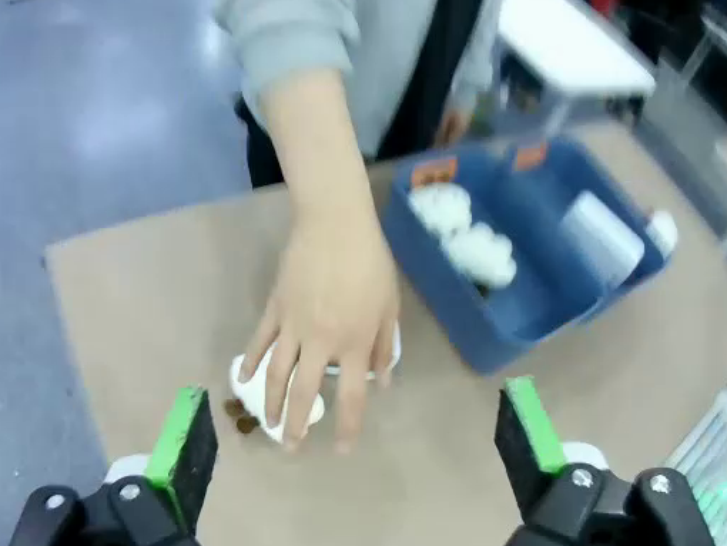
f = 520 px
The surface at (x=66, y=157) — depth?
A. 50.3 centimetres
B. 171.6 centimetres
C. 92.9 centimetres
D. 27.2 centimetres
B. 171.6 centimetres
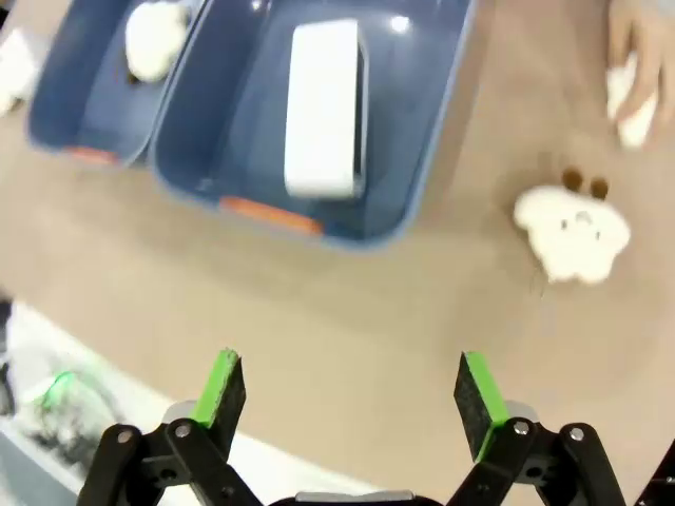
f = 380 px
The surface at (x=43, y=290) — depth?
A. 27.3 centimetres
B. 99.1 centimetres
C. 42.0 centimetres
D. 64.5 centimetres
C. 42.0 centimetres
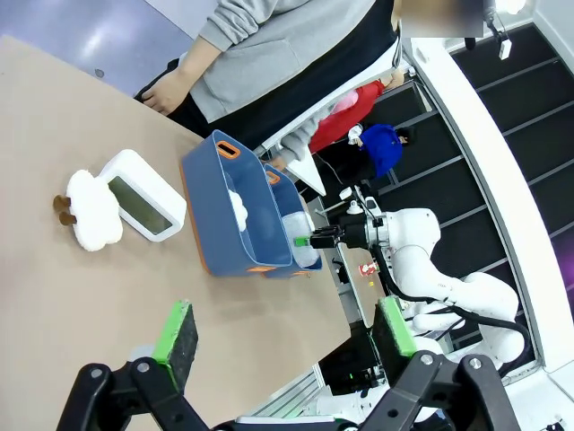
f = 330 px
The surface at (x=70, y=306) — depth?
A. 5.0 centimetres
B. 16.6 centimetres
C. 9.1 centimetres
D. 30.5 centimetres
D. 30.5 centimetres
